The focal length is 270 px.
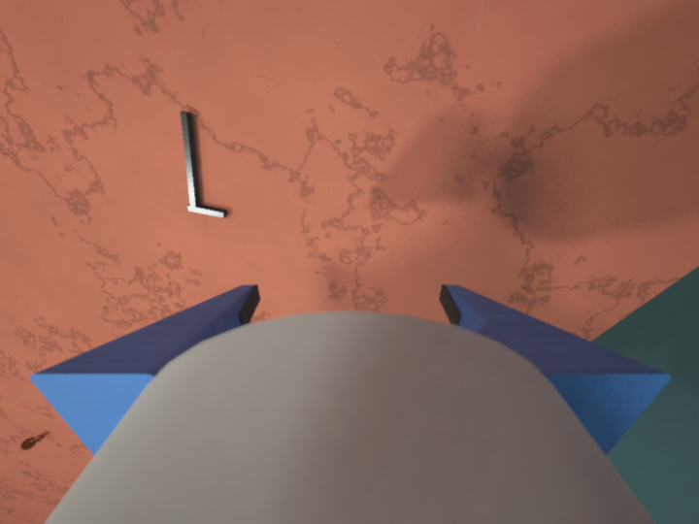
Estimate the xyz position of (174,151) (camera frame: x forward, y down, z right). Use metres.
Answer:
(0.150, -0.061, -0.097)

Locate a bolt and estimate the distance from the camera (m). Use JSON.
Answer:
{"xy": [30, 442], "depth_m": 0.310}

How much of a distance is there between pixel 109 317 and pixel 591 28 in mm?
341

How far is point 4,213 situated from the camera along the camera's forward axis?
0.578 feet

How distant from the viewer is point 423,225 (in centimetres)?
16.2

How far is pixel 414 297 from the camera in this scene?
188mm

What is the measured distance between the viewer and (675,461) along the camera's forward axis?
285mm

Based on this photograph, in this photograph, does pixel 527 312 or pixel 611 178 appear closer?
pixel 611 178

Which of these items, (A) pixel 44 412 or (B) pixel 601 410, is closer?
(B) pixel 601 410

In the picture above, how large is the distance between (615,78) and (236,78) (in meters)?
0.17

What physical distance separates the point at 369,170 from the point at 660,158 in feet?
0.48

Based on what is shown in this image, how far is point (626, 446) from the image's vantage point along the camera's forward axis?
1.059 feet

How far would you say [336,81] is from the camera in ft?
0.42

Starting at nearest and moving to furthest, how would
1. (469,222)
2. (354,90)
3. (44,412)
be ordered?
(354,90), (469,222), (44,412)

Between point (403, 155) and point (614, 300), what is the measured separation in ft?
0.56

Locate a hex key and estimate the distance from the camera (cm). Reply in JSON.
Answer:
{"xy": [192, 170], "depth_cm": 15.0}

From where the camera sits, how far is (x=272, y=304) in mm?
199

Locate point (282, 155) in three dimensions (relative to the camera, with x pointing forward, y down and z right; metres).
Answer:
(0.148, -0.058, -0.037)

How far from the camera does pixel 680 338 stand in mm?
324
